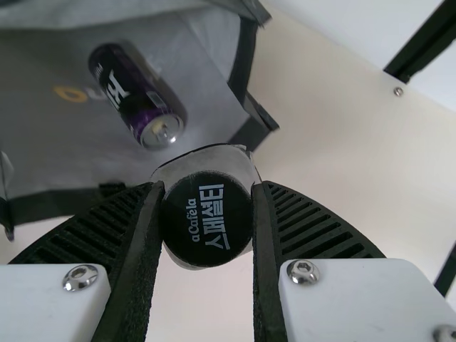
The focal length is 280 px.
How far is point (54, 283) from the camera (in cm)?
6.1
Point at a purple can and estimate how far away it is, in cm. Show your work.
Position in the image: (152, 121)
Edges: (117, 110), (150, 83)
Span in the image = sqrt((150 - 117)^2 + (110 - 83)^2) = 43 px
Actual span ≈ 4.9 cm
Distance = focal length * actual span / span in the image = 280 * 4.9 / 43 = 31.9 cm
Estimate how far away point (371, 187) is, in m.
0.37
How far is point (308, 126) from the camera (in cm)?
39.4
